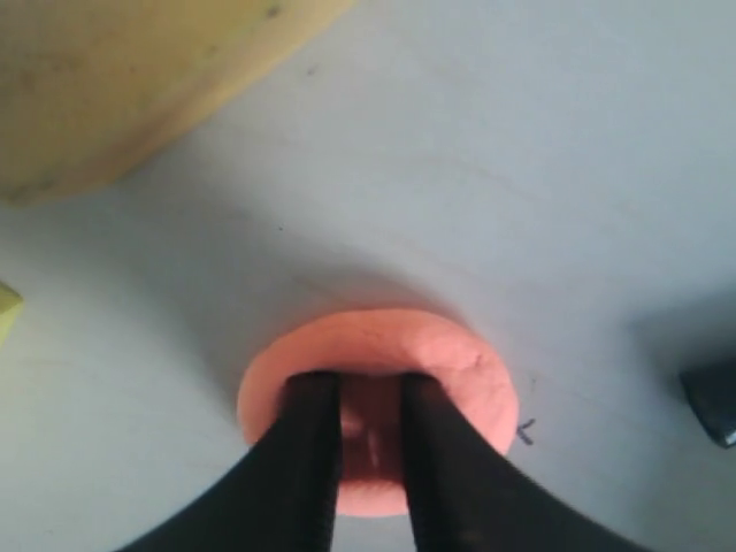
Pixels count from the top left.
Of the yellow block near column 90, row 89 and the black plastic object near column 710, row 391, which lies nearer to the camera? Weighing the yellow block near column 90, row 89 against the black plastic object near column 710, row 391 for camera distance, the nearer is the yellow block.
